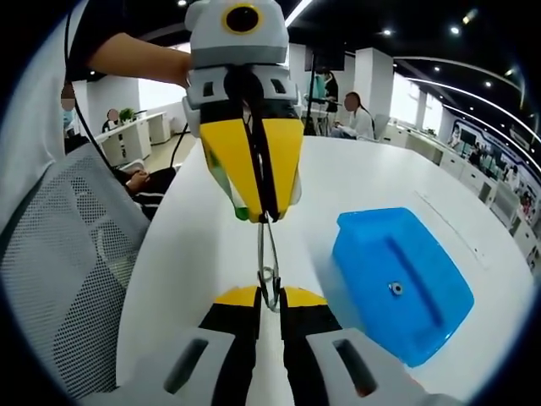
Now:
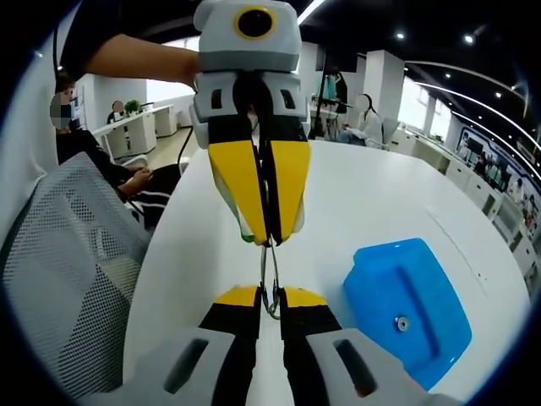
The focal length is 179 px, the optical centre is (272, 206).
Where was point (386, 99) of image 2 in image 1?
[377, 95]
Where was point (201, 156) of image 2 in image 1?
[194, 154]
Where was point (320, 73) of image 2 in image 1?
[309, 73]
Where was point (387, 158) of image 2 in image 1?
[378, 149]
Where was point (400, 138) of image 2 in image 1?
[392, 134]
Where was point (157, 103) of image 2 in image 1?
[150, 111]
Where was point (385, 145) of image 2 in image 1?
[376, 140]
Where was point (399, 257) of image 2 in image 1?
[387, 226]
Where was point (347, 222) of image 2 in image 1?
[335, 201]
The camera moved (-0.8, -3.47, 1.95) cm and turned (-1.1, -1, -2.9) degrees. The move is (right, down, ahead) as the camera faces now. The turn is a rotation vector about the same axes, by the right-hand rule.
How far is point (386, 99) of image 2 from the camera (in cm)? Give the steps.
In image 1: (377, 95)
Lens distortion: too large to triangulate
Depth by eye ~ 282.3 cm
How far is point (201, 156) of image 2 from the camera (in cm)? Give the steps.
In image 1: (194, 154)
Lens distortion: too large to triangulate
Depth by eye ~ 45.6 cm
